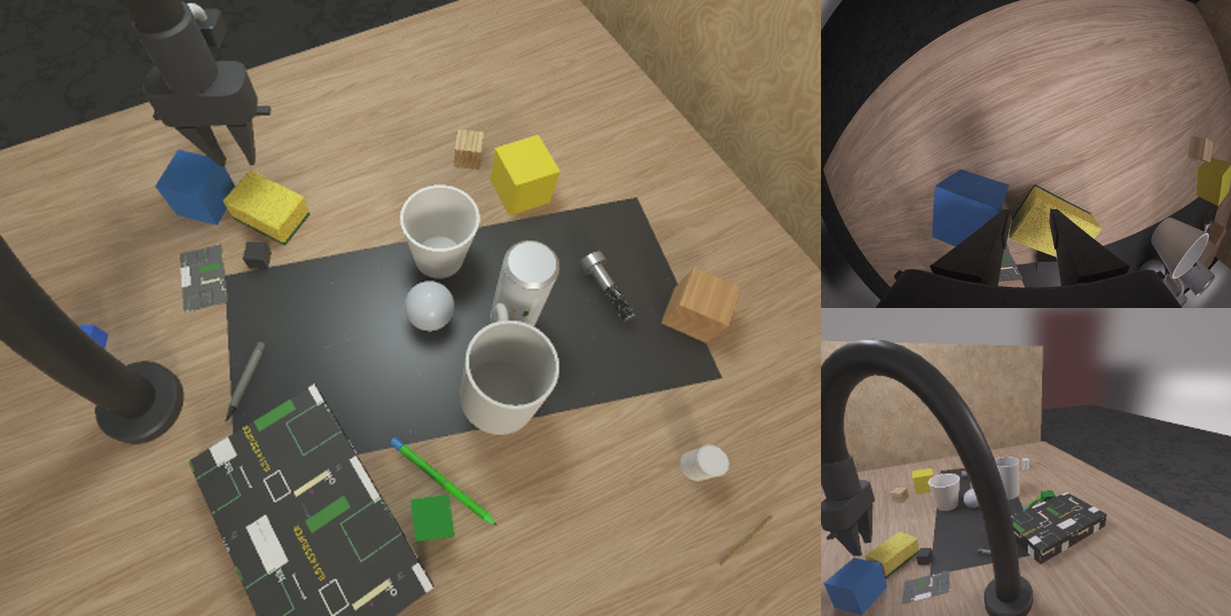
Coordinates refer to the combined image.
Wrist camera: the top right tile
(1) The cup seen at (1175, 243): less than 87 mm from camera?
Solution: No
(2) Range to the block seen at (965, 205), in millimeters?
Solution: 126 mm
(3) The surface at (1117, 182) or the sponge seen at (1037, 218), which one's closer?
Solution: The sponge seen at (1037, 218)
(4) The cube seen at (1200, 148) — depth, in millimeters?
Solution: 151 mm
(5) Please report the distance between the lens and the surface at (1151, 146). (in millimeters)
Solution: 178 mm
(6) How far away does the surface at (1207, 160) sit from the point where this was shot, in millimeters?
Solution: 145 mm
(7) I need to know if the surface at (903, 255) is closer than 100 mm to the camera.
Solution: No
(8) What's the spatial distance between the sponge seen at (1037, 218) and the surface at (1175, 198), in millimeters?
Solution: 252 mm
